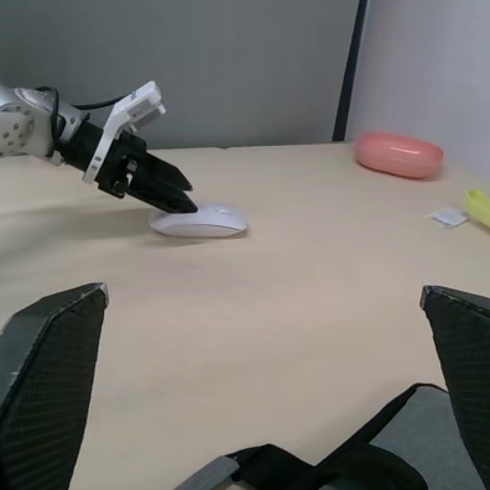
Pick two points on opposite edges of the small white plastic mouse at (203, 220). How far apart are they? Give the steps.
True size ≈ 10.9 cm
Edge pixels: (150, 220), (245, 220)
Apparent size = 245 - 150 = 95 px
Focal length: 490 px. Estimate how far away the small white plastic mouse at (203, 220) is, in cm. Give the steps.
Distance from the camera = focal length × true size / apparent size = 490 × 10.9 / 95 = 56.2 cm
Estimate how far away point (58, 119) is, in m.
0.48
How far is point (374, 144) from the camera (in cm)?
78.9
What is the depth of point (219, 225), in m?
0.55
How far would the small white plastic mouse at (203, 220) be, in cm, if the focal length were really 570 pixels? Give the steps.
Distance from the camera = focal length × true size / apparent size = 570 × 10.9 / 95 = 65.4 cm
